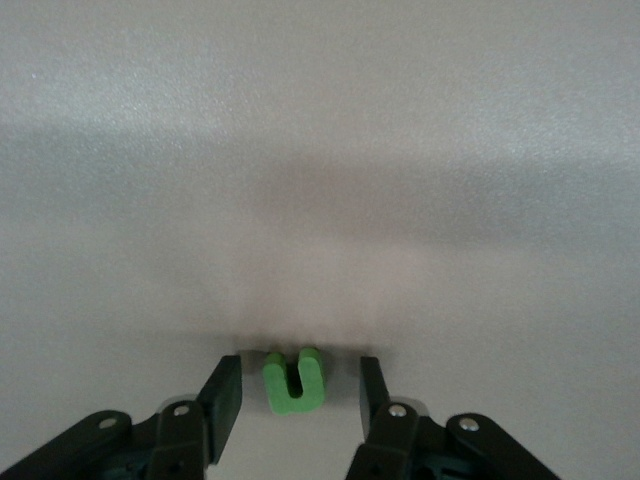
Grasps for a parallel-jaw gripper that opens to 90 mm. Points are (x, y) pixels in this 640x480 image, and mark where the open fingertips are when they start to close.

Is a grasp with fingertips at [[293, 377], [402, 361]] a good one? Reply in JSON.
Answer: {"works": false, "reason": "finger_hits_object"}

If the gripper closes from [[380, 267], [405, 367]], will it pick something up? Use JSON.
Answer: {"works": false, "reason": "misses"}

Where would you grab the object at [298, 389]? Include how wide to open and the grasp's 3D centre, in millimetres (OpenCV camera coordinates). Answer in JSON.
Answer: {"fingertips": [[243, 378], [351, 371]], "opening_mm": 44, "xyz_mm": [-10, 52, 155]}

